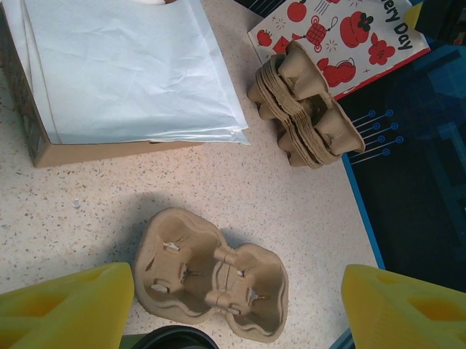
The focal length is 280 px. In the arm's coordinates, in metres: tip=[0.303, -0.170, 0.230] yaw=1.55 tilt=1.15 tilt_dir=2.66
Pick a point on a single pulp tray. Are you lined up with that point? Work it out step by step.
Single pulp tray: at (211, 273)
Going straight down, the gripper lands at: (56, 302)
Gap right in the image ~ 0.133 m
Gap up in the image ~ 0.035 m
Image right, in the arm's axes = (cos(yaw), sin(yaw)) = (cos(1.55), sin(1.55)) = (0.021, 1.000)
Image up, in the arm's axes = (-sin(yaw), cos(yaw)) = (-1.000, 0.021)
Move = gap right * image right + gap up * image up = 0.133 * (0.021, 1.000) + 0.035 * (-1.000, 0.021) = (-0.032, 0.134) m
New position = tip + move = (0.303, -0.170) + (-0.032, 0.134) = (0.271, -0.036) m
Length of the move = sqrt((-0.032)**2 + 0.134**2) = 0.138 m
Lined up (within 0.02 m)? 0.138 >= 0.02, so no
